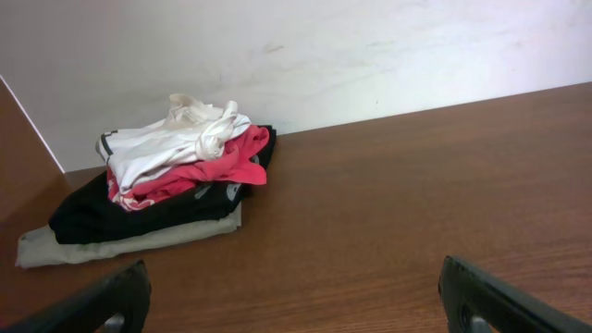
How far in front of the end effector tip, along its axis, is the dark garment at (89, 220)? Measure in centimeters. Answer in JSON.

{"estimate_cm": 24.5}

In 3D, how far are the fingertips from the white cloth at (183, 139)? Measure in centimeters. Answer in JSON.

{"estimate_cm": 34.0}

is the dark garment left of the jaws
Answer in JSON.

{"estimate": true}

